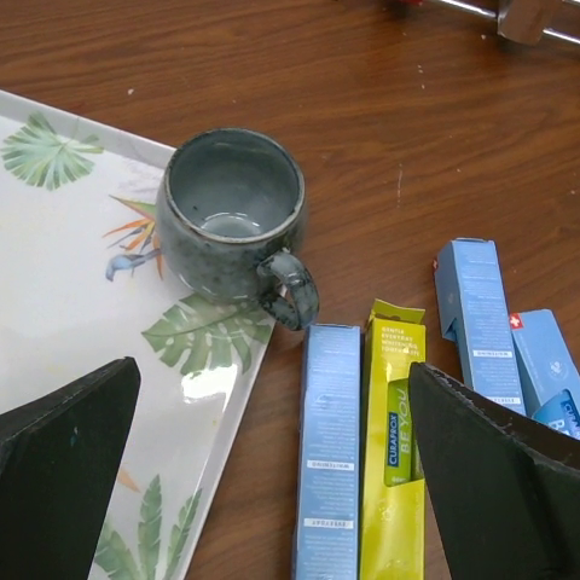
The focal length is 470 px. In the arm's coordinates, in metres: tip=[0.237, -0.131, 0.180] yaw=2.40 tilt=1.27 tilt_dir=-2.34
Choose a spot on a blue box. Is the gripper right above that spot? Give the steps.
Blue box: pixel (468, 278)
Spot straight below the gripper: (257, 441)
Error right in the picture ≈ 0.141 m
Error up in the picture ≈ 0.106 m
Picture right, in the arm's axes = (cos(yaw), sin(yaw)) = (cos(2.40), sin(2.40)) = (-0.737, 0.675)
Picture up, in the arm's axes = (-sin(yaw), cos(yaw)) = (-0.675, -0.737)
Move = error right × picture right + error up × picture up = 0.141 × (-0.737, 0.675) + 0.106 × (-0.675, -0.737) = (-0.175, 0.017) m
New position = tip + move = (0.237, -0.131) + (-0.175, 0.017) = (0.062, -0.114) m
Length of the move = √((-0.175)² + 0.017²) = 0.176 m
Lined up (within 0.02 m)? 0.176 ≥ 0.02, so no
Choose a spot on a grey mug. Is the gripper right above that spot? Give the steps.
Grey mug: pixel (232, 214)
Spot straight below the gripper: (257, 441)
Error right in the picture ≈ -0.024 m
Error up in the picture ≈ 0.158 m
Picture right, in the arm's axes = (cos(yaw), sin(yaw)) = (cos(2.40), sin(2.40)) = (-0.737, 0.675)
Picture up, in the arm's axes = (-sin(yaw), cos(yaw)) = (-0.675, -0.737)
Move = error right × picture right + error up × picture up = -0.024 × (-0.737, 0.675) + 0.158 × (-0.675, -0.737) = (-0.089, -0.133) m
New position = tip + move = (0.237, -0.131) + (-0.089, -0.133) = (0.148, -0.264) m
Length of the move = √((-0.089)² + (-0.133)²) = 0.160 m
Lined up (within 0.02 m)? 0.160 ≥ 0.02, so no
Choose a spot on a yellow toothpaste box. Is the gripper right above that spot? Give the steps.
Yellow toothpaste box: pixel (393, 480)
Spot straight below the gripper: (257, 441)
Error right in the picture ≈ 0.080 m
Error up in the picture ≈ -0.025 m
Picture right, in the arm's axes = (cos(yaw), sin(yaw)) = (cos(2.40), sin(2.40)) = (-0.737, 0.675)
Picture up, in the arm's axes = (-sin(yaw), cos(yaw)) = (-0.675, -0.737)
Move = error right × picture right + error up × picture up = 0.080 × (-0.737, 0.675) + (-0.025) × (-0.675, -0.737) = (-0.042, 0.072) m
New position = tip + move = (0.237, -0.131) + (-0.042, 0.072) = (0.195, -0.059) m
Length of the move = √((-0.042)² + 0.072²) = 0.083 m
Lined up (within 0.02 m)? 0.083 ≥ 0.02, so no
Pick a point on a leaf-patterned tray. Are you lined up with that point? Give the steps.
Leaf-patterned tray: pixel (39, 280)
Spot straight below the gripper: (257, 441)
Error right in the picture ≈ -0.151 m
Error up in the picture ≈ 0.100 m
Picture right, in the arm's axes = (cos(yaw), sin(yaw)) = (cos(2.40), sin(2.40)) = (-0.737, 0.675)
Picture up, in the arm's axes = (-sin(yaw), cos(yaw)) = (-0.675, -0.737)
Move = error right × picture right + error up × picture up = -0.151 × (-0.737, 0.675) + 0.100 × (-0.675, -0.737) = (0.044, -0.176) m
New position = tip + move = (0.237, -0.131) + (0.044, -0.176) = (0.281, -0.307) m
Length of the move = √(0.044² + (-0.176)²) = 0.181 m
Lined up (within 0.02 m)? 0.181 ≥ 0.02, so no
